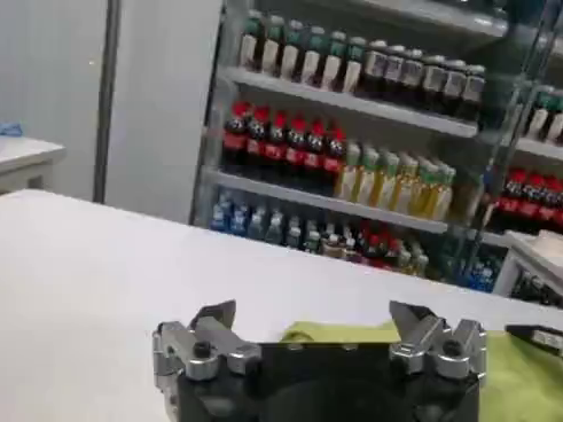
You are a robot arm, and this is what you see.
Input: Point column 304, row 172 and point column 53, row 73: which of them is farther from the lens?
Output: Point column 53, row 73.
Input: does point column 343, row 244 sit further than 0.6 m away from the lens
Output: Yep.
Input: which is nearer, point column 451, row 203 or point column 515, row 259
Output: Point column 515, row 259.
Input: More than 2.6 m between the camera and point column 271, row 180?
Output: Nope.
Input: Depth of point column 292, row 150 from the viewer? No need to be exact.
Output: ~1.4 m.
